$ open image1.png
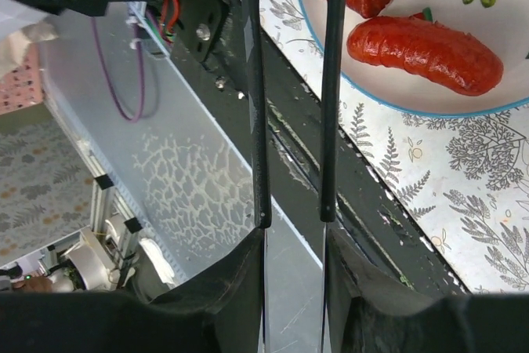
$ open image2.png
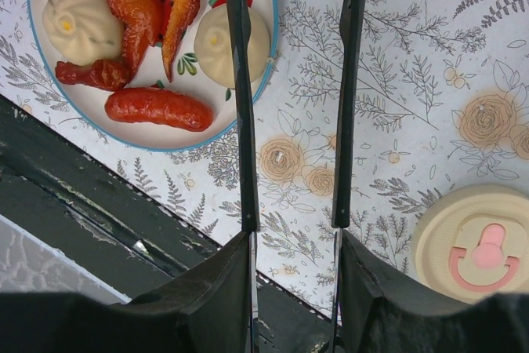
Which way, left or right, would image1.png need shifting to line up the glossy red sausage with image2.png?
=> Left.
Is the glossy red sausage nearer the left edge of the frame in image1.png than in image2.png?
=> No.
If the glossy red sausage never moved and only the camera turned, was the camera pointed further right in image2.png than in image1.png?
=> Yes.
